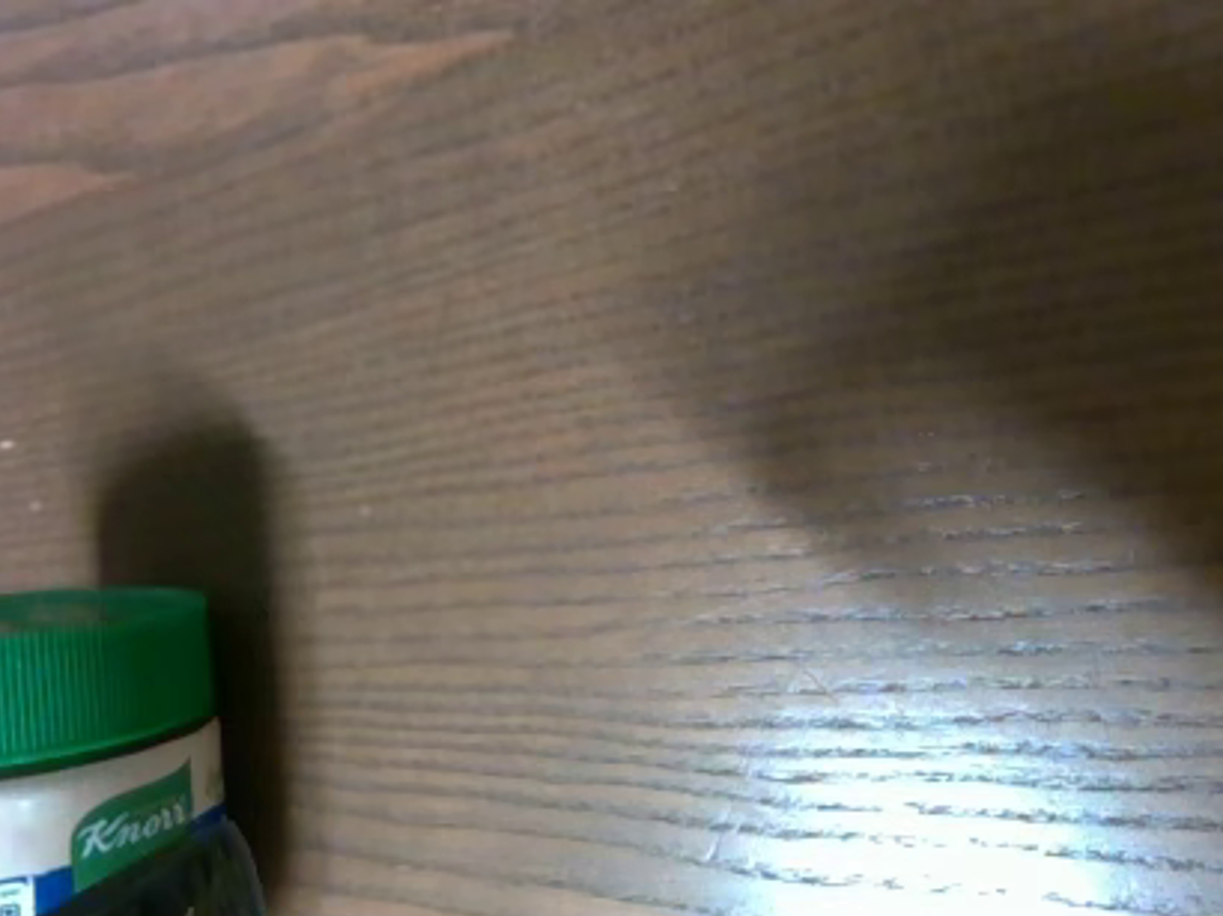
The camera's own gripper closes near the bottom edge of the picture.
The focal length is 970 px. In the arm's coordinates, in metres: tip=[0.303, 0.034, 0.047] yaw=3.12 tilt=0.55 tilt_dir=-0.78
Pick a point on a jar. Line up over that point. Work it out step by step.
Jar: at (1, 729)
Going straight down, the gripper lands at: (881, 735)
Gap right in the picture ~ -0.137 m
Gap up in the picture ~ -0.003 m
Picture right, in the arm's axes = (cos(yaw), sin(yaw)) = (cos(3.12), sin(3.12)) = (-1.000, 0.022)
Picture up, in the arm's axes = (-sin(yaw), cos(yaw)) = (-0.022, -1.000)
Move = gap right * picture right + gap up * picture up = -0.137 * (-1.000, 0.022) + (-0.003) * (-0.022, -1.000) = (0.137, 0.000) m
New position = tip + move = (0.303, 0.034) + (0.137, 0.000) = (0.440, 0.034) m
Distance to move = sqrt(0.137**2 + 0.000**2) = 0.137 m
Lined up before the move (within 0.02 m)? 0.137 >= 0.02, so no
